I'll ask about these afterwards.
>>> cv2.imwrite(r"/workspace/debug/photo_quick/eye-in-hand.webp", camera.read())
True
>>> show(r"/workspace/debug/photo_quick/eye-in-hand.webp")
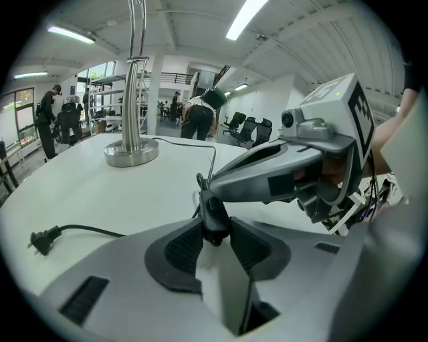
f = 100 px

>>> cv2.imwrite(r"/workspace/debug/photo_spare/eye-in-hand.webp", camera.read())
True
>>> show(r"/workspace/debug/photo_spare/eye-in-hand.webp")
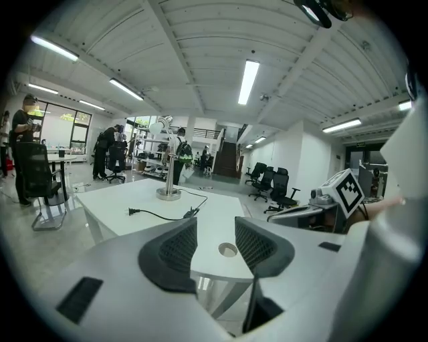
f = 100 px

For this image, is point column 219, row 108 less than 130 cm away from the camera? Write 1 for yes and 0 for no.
0
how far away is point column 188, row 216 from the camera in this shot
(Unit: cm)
34.3 cm
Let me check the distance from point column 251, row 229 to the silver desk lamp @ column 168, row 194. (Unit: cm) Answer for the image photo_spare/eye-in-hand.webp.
53.4 cm
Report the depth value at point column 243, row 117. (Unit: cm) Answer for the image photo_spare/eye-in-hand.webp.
325.5 cm
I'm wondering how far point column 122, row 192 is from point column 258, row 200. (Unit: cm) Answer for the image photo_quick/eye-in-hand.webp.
19.4 cm
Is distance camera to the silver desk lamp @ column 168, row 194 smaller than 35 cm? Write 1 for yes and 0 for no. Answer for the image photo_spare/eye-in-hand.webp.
0
